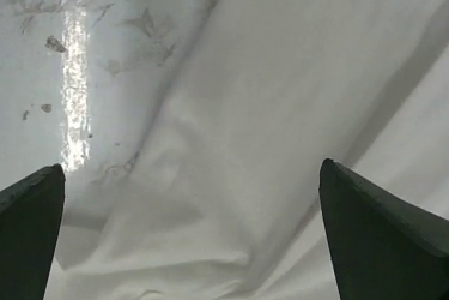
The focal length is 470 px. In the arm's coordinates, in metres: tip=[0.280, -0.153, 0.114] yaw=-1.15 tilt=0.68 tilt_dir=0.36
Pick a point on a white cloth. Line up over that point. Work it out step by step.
White cloth: at (386, 35)
Spot straight below the gripper: (181, 113)
Gap right in the picture ≈ 0.108 m
Gap up in the picture ≈ 0.040 m
Picture right, in the arm's axes = (cos(yaw), sin(yaw)) = (cos(-1.15), sin(-1.15)) = (0.408, -0.913)
Picture up, in the arm's axes = (-sin(yaw), cos(yaw)) = (0.913, 0.408)
Move = gap right × picture right + gap up × picture up = 0.108 × (0.408, -0.913) + 0.040 × (0.913, 0.408) = (0.081, -0.082) m
New position = tip + move = (0.280, -0.153) + (0.081, -0.082) = (0.361, -0.235) m
Distance to move = √(0.081² + (-0.082)²) = 0.115 m
Lined up already (within 0.02 m)? 0.115 ≥ 0.02, so no
